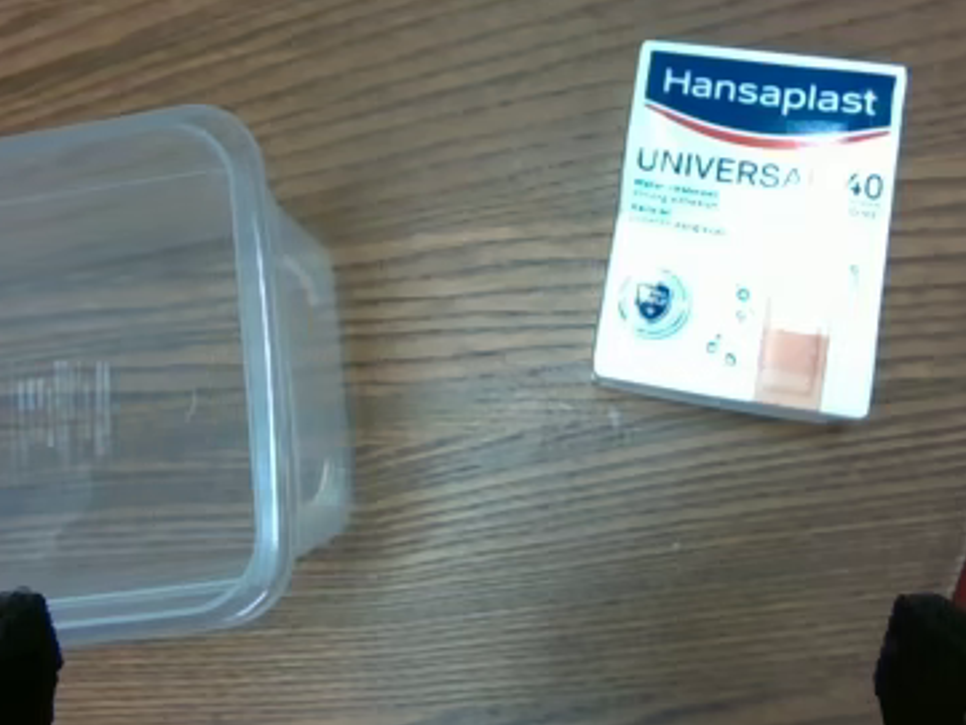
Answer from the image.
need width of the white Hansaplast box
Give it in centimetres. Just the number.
7.7
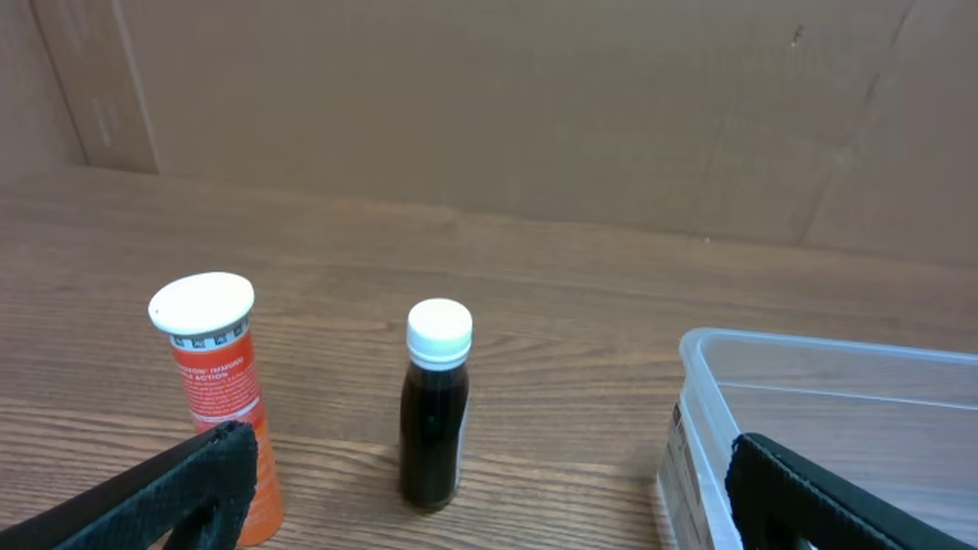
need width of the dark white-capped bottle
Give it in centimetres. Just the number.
3.0
